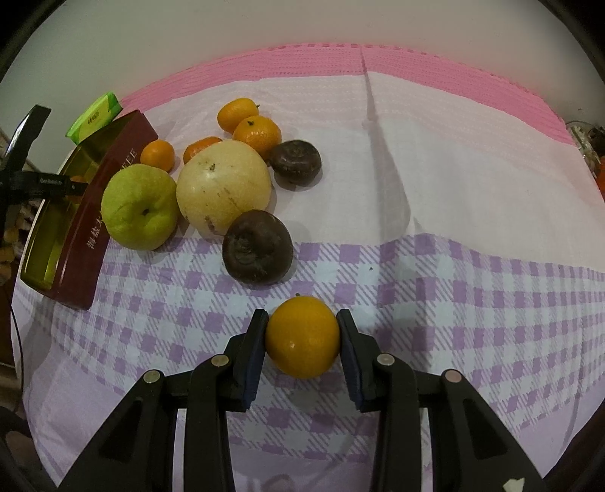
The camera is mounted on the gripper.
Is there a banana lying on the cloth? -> No, there isn't
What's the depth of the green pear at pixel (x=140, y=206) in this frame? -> about 120 mm
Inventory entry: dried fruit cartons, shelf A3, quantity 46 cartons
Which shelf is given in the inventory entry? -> Shelf A3
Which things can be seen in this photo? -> Several orange and yellow-green fruits, a large pale round fruit, two dark round fruits, a dark red box, a green packet and black gripper jaws on a cloth.
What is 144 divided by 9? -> 16
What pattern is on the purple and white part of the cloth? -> A checked (gingham) pattern
